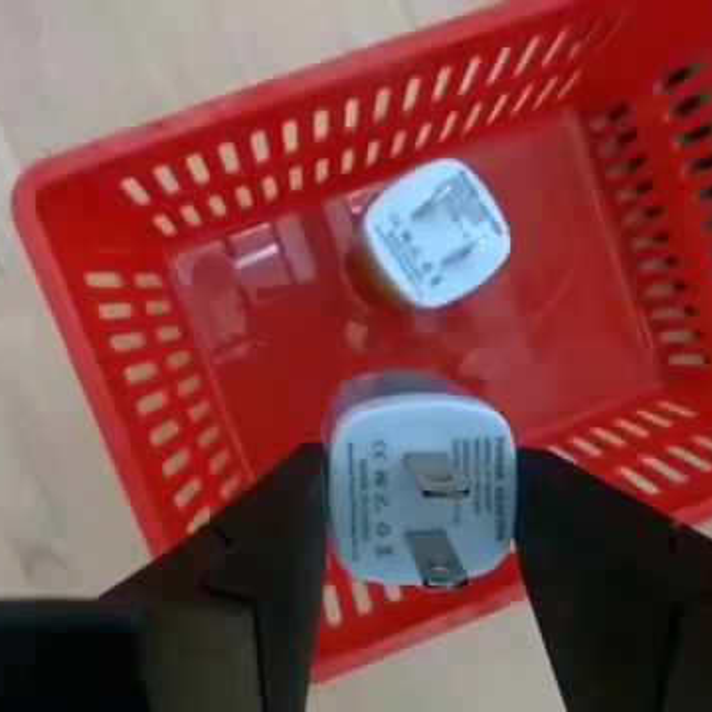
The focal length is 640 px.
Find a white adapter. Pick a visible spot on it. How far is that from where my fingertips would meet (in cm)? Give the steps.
Where the fingertips would meet: at (416, 471), depth: about 10.9 cm
White adapter: at (434, 234), depth: about 14.0 cm
Forward = object depth - fingertip depth = 14.0 - 10.9 = 3.1 cm
Right of the fingertips: about 0.7 cm
Down from the fingertips: about -4.6 cm
Distance = sqrt(forward^2 + right^2 + down^2) = sqrt(3.1^2 + 0.7^2 + (-4.6)^2) = 5.6 cm
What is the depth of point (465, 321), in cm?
18.0
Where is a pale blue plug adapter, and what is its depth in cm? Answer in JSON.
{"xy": [420, 471], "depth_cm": 9.4}
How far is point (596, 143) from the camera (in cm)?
17.8
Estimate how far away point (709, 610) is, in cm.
5.6
